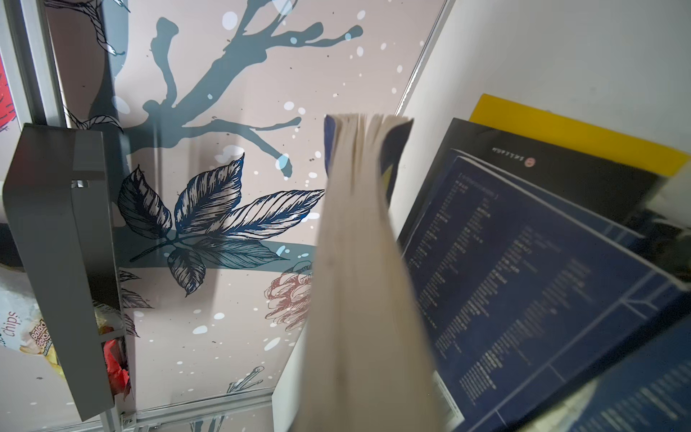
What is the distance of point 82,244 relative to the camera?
0.23 metres

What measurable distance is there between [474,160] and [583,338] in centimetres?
12.5

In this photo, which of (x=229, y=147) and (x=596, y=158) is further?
(x=229, y=147)

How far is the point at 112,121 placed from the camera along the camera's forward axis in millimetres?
314

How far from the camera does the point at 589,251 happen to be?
0.13 metres

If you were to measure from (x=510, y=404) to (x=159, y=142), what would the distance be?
1.518 feet

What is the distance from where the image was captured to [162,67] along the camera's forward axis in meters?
0.30

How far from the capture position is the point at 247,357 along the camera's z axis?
0.71 metres

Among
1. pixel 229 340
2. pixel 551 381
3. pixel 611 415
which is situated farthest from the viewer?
pixel 229 340

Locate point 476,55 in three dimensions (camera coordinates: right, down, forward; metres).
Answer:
(0.145, -0.161, 0.265)

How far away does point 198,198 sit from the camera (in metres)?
0.41

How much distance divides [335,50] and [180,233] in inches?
15.30

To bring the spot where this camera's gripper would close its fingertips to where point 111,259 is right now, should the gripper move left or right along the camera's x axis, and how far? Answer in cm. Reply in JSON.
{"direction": "left", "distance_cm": 25.1}

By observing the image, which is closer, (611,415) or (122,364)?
(611,415)

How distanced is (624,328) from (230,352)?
2.584 feet

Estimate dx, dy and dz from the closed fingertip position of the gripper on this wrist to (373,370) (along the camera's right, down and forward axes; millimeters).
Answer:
(7, -15, -37)

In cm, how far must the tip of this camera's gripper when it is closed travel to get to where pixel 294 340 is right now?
71.7

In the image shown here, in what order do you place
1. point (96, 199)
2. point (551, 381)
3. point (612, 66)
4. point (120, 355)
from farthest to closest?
point (120, 355), point (96, 199), point (612, 66), point (551, 381)

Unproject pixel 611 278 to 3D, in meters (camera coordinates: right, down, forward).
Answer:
(0.130, 0.030, 0.117)

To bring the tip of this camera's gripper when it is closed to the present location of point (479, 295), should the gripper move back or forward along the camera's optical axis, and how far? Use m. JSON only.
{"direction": "forward", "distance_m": 0.082}

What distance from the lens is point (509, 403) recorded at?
0.494 ft

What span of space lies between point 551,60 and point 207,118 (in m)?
0.40

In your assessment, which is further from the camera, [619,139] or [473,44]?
[473,44]

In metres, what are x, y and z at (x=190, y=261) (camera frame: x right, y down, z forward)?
(-0.301, 0.088, 0.477)

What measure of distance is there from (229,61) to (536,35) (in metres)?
0.34

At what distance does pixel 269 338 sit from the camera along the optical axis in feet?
2.27

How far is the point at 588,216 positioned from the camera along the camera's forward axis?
13.5cm
